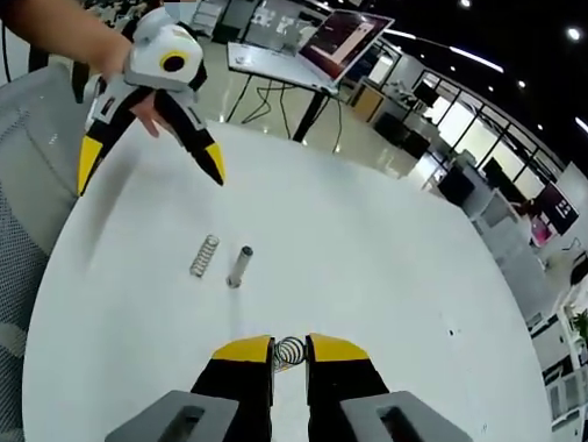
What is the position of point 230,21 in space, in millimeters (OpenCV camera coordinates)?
(-1174, -3968, 3571)

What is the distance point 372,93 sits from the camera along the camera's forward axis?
4.28 m

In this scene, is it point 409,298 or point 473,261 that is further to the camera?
point 473,261

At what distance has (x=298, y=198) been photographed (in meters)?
0.42

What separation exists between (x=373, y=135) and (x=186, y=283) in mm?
4685

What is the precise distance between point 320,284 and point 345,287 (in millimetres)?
40

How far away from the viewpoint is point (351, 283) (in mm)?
329

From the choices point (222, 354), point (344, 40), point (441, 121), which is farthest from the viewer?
point (441, 121)

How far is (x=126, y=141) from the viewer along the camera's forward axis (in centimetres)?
33.7

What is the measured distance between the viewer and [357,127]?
4.18 m

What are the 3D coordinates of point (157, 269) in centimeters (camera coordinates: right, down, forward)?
(-14.0, 4.9, 22.3)

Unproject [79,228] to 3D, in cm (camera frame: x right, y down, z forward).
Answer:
(-24.5, 0.6, 20.3)

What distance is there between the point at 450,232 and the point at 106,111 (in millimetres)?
840

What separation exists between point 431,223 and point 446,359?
417 millimetres

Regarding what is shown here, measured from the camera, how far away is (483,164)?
381.9 cm

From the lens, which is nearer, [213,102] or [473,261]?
[473,261]

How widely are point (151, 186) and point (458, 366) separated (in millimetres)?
558

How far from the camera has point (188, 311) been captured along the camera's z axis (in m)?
0.21

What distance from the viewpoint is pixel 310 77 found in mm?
542

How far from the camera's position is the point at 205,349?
0.19 m

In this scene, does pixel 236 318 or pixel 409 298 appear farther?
pixel 409 298

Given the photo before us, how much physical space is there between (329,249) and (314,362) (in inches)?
11.17

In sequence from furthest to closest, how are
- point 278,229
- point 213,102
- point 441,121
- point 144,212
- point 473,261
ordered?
point 441,121
point 213,102
point 473,261
point 278,229
point 144,212
